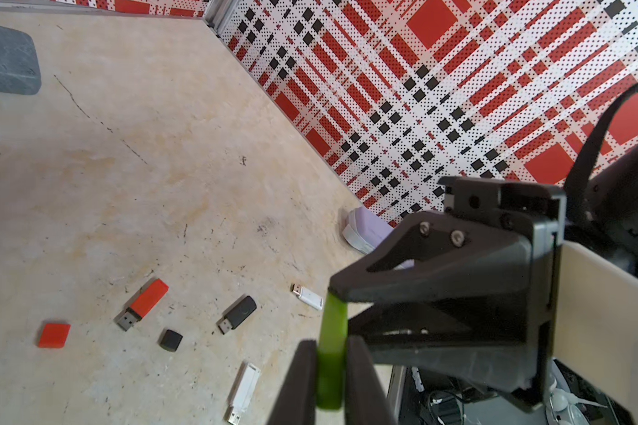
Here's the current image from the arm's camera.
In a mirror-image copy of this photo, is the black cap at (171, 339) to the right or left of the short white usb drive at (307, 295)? Right
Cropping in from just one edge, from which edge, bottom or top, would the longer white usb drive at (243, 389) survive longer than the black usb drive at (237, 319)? Top
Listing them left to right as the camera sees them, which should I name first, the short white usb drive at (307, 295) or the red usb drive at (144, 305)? The red usb drive
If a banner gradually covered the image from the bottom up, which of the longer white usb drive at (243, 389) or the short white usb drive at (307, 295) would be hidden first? The longer white usb drive
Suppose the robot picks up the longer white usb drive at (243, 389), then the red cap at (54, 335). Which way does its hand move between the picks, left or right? Left
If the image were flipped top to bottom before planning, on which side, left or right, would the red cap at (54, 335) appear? Left
